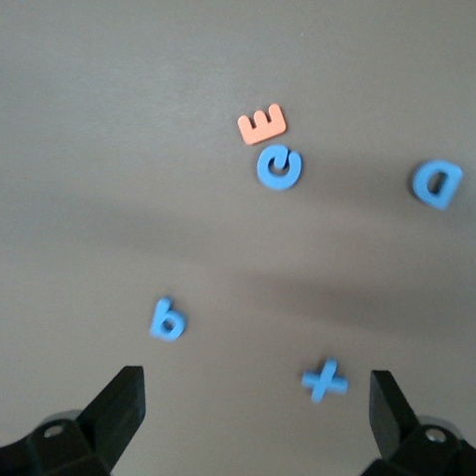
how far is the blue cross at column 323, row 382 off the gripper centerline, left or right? Right: 45 mm
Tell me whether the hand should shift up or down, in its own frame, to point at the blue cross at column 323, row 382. Down
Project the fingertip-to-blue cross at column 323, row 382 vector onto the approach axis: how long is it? 153 mm
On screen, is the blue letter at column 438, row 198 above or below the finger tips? Above
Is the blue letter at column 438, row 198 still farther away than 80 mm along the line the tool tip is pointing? Yep
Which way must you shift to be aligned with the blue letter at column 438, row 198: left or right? Right
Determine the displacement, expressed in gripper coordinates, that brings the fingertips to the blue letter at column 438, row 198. Right: 125 mm, then up: 83 mm, then forward: 125 mm
